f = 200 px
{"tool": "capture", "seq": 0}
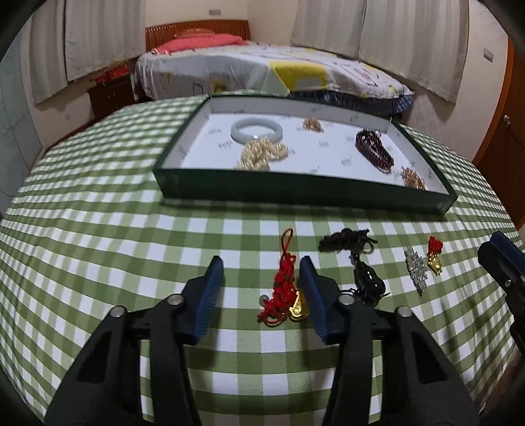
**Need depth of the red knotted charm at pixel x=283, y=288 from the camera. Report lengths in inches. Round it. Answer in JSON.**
{"estimate_in": 5}

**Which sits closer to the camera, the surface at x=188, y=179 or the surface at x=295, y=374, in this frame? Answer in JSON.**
{"estimate": "surface at x=295, y=374"}

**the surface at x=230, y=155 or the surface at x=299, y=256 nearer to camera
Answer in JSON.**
{"estimate": "surface at x=299, y=256"}

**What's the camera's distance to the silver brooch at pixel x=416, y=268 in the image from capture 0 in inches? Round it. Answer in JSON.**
{"estimate_in": 5}

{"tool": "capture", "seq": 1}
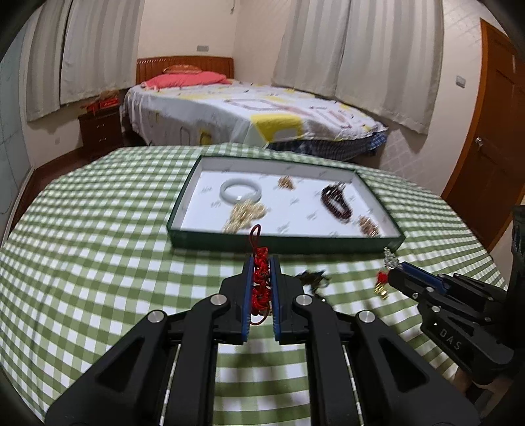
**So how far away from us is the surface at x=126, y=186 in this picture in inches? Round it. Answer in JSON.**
{"estimate_in": 13}

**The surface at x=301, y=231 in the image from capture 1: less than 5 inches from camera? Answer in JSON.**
{"estimate": false}

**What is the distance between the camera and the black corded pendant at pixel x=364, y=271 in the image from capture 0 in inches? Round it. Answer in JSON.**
{"estimate_in": 5}

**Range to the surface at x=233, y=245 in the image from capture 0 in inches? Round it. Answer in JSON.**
{"estimate_in": 6}

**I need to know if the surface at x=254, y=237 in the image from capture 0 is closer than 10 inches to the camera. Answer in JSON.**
{"estimate": true}

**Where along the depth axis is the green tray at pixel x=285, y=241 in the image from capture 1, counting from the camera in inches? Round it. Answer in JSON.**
{"estimate_in": 9}

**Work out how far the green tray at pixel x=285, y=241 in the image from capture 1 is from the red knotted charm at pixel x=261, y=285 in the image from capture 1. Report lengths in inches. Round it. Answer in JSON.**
{"estimate_in": 5}

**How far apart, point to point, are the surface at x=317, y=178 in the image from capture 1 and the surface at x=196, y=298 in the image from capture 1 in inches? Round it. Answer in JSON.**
{"estimate_in": 13}

